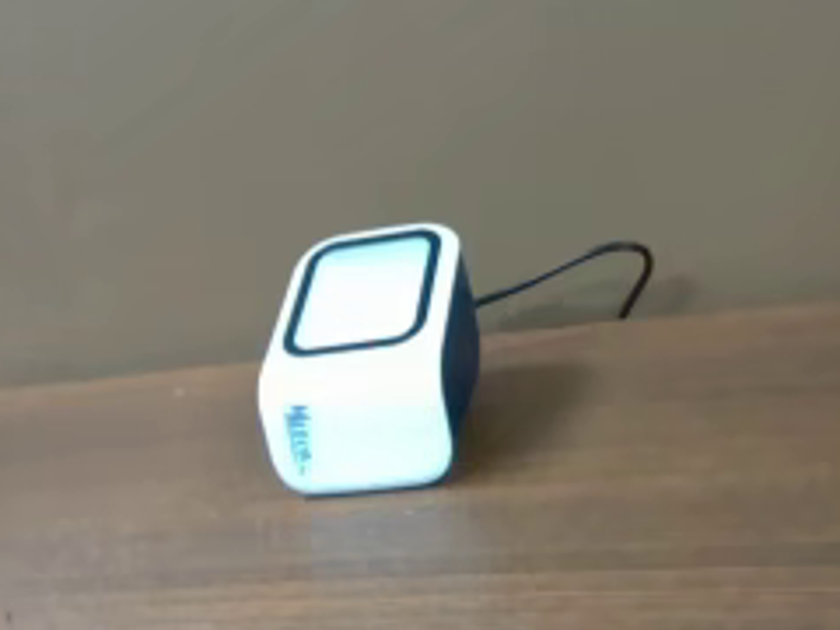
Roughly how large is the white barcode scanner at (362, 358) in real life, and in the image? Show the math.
Physical size: about 9.9 cm
Opposite edges: (267, 358), (477, 358)
Size in the image = 477 - 267 = 210 px
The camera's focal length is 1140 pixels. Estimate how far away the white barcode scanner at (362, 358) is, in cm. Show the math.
Distance from the camera = focal length * physical size / size in the image = 1140 * 9.9 / 210 = 53.7 cm
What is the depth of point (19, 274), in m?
0.74
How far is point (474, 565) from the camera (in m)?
0.46
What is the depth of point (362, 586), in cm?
46.6
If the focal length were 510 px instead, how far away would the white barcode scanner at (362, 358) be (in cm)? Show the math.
Distance from the camera = focal length * physical size / size in the image = 510 * 9.9 / 210 = 24.0 cm
